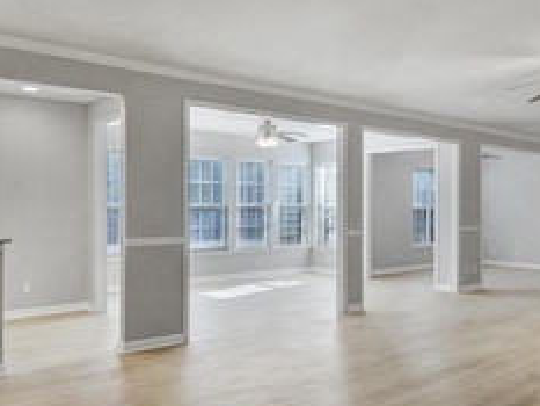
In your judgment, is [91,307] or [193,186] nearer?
[91,307]

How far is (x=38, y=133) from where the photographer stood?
684cm

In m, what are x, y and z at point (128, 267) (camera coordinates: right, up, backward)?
(-1.21, -0.57, -5.03)

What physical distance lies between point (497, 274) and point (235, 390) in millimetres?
7521

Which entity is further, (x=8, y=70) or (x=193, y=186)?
(x=193, y=186)

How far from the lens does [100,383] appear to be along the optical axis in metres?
4.21

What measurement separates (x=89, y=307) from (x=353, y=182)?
368 centimetres

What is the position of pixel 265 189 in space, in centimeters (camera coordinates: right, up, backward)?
(1, 28, -1047)

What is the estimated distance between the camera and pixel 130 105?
5.03 metres

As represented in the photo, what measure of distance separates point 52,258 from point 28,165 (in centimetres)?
115

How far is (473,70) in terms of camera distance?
5008 millimetres

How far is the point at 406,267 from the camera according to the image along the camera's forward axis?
36.2 feet

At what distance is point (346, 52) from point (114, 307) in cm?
458

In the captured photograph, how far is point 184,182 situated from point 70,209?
2435mm

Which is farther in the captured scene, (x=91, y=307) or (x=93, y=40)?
(x=91, y=307)

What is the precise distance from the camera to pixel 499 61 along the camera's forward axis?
15.3 feet

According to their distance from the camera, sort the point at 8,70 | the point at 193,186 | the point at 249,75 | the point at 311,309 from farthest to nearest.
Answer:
the point at 193,186
the point at 311,309
the point at 249,75
the point at 8,70

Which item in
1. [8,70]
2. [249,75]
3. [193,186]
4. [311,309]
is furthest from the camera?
[193,186]

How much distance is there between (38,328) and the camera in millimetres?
6184

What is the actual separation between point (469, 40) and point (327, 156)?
6.67 metres

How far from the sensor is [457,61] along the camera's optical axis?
186 inches

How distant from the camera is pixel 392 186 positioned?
10.9 m

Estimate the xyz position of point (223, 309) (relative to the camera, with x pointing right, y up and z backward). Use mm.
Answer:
(-522, -1345, -7050)
